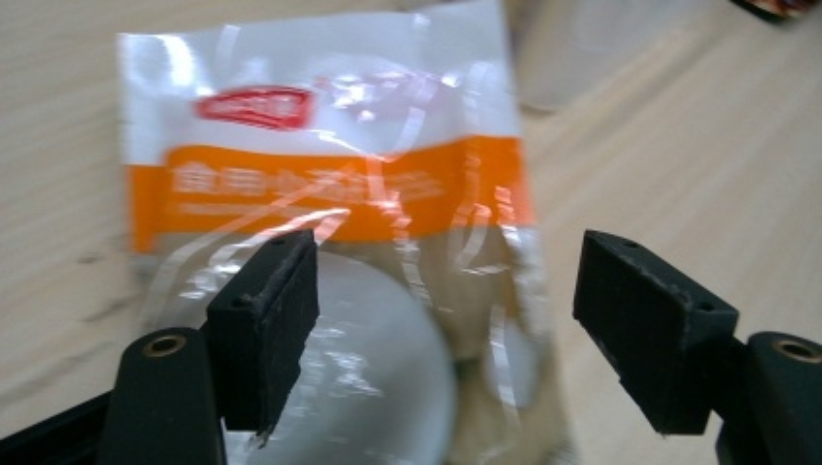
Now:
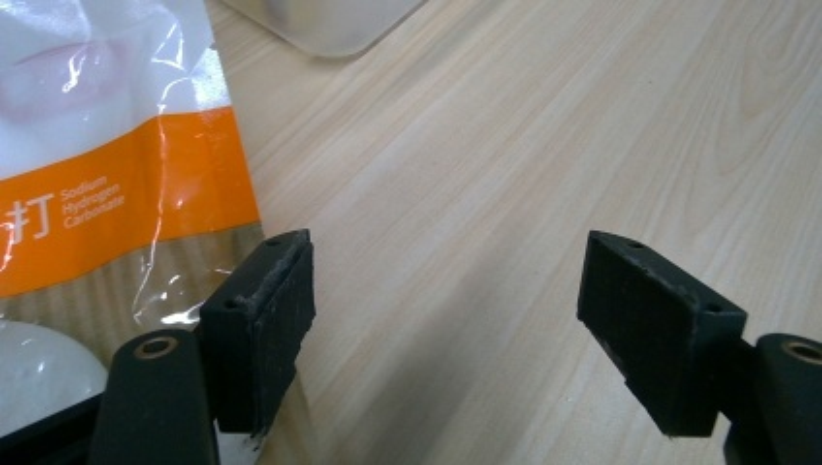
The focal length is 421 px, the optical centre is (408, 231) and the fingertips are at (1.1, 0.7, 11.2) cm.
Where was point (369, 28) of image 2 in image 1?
[561, 89]
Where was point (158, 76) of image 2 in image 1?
[474, 108]
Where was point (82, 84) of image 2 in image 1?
[410, 104]
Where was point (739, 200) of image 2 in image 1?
out of view
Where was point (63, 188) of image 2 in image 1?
[390, 174]
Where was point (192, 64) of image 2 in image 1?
[497, 103]
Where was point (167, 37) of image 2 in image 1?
[479, 80]
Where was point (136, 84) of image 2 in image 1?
[456, 111]
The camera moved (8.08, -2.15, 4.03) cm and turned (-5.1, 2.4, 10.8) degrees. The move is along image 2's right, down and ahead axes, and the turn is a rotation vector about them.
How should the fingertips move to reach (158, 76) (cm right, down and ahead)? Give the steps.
Match in image 1: (474, 108)
Lens distortion: small
Corrected for the turn = (474, 108) rotated by (5.1, -2.4, -10.8) degrees = (430, 58)
Disparity in x = 430 − 158 = 272 px
Pixels from centre = 430 − 408 = 22 px
Depth = (focal length × move right − pixels from centre × move ahead) / disparity = (421 × 8.08 − 22 × 4.03) / 272 = (3401.68 − 88.66) / 272 = 3313.02 / 272 = 12.2 cm
Right of the camera ≈ -7.4 cm
Down from the camera ≈ -4.5 cm
Offset = (right, down, depth) − fingertips = (-7.4, -4.5, 12.2) − (1.1, 0.7, 11.2) = (-8.5, -5.2, 1.0) cm
Between the fingers? no
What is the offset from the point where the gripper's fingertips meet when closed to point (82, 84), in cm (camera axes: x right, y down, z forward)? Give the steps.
Match in image 1: (410, 104)
Lens distortion: small
Corrected for the turn = (410, 104) rotated by (5.1, -2.4, -10.8) degrees = (364, 65)
Disparity in x = 364 − 82 = 282 px
Pixels from centre = 364 − 408 = -44 px
Depth = (focal length × move right − pixels from centre × move ahead) / disparity = (421 × 8.08 − (-44) × 4.03) / 282 = (3401.68 − (-177.32)) / 282 = 3579 / 282 = 12.7 cm
Right of the camera ≈ -10.0 cm
Down from the camera ≈ -4.5 cm
Offset = (right, down, depth) − fingertips = (-10.0, -4.5, 12.7) − (1.1, 0.7, 11.2) = (-11.1, -5.2, 1.5) cm
Between the fingers? no
